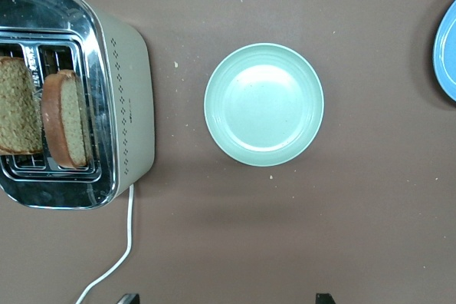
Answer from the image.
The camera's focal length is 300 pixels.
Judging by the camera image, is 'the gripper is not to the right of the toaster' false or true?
False
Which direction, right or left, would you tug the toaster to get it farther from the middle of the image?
Left
